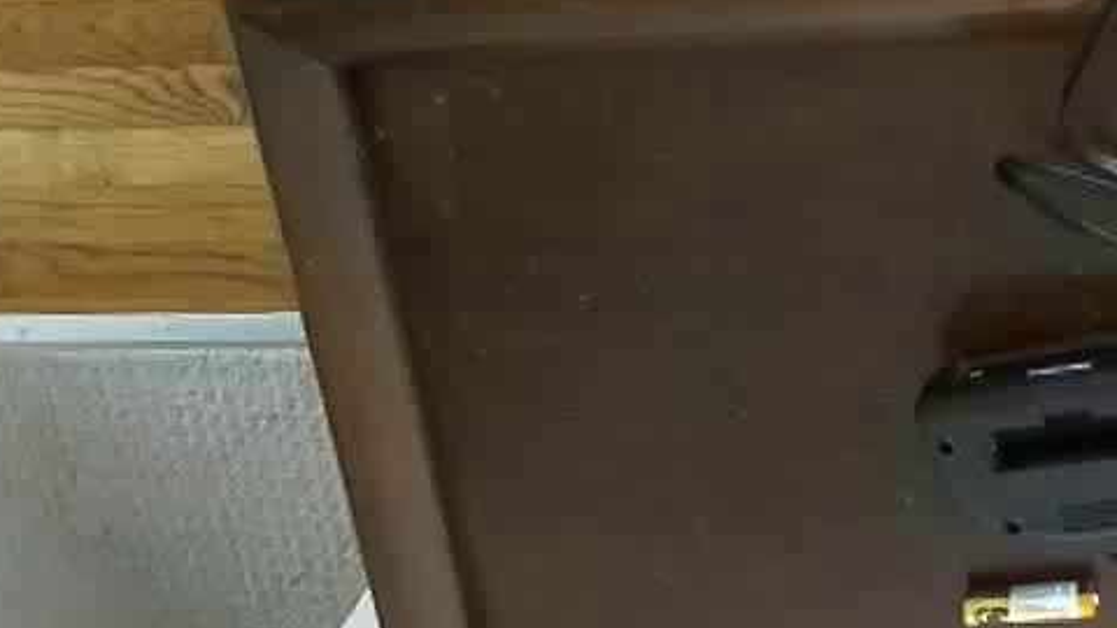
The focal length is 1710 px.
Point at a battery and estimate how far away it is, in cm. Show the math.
Pixel: (1043, 601)
Edge pixels: (961, 607), (1098, 599)
Size in pixels = sqrt((1098 - 961)^2 + (607 - 599)^2) = 137 px
True size: about 5.1 cm
Distance = focal length * true size / size in pixels = 1710 * 5.1 / 137 = 63.7 cm
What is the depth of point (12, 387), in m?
1.62
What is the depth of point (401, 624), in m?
0.71
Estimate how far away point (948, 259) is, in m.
0.59
